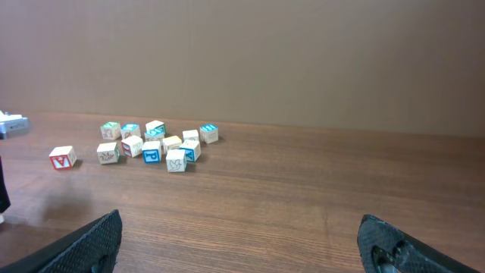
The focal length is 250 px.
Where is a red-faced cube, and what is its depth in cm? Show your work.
Position in the image: (62, 158)
Opposite edges: (61, 146), (64, 169)
Span in pixels = √((64 - 61)² + (169 - 146)²) = 23 px
Actual span ≈ 4.4 cm
Depth = focal length × actual span / span in pixels = 250 × 4.4 / 23 = 47.8 cm
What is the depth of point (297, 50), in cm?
53.9
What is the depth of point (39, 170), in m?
0.44
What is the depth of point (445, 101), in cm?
53.9
